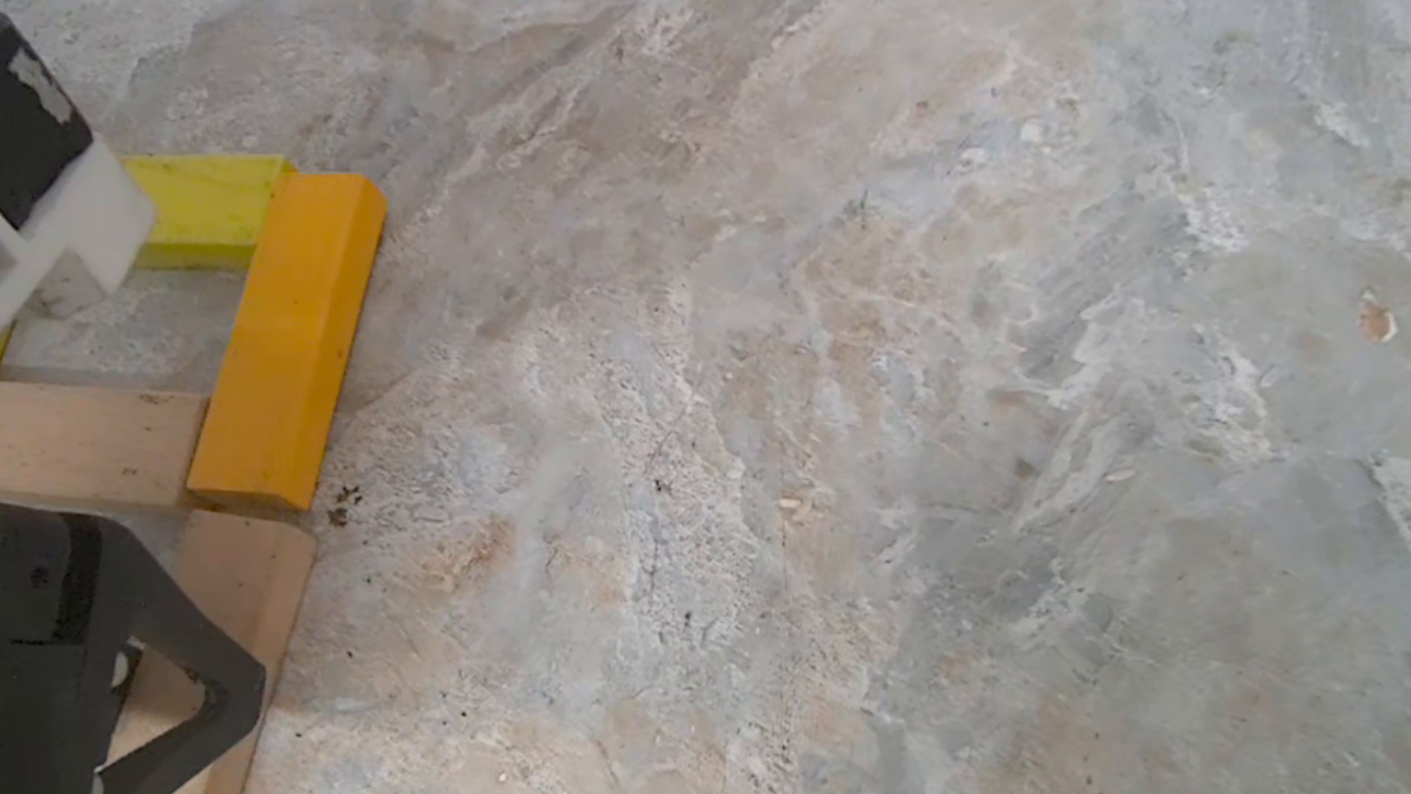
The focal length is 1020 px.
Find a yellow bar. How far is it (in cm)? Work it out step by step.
Location: (206, 190)
Edges: (206, 155), (206, 267)
Apparent size = 267 - 155 = 112 px
True size: about 3.4 cm
Depth = focal length * true size / apparent size = 1020 * 3.4 / 112 = 31.0 cm
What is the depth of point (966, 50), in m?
0.290
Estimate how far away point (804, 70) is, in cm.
29.9
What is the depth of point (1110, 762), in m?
0.220
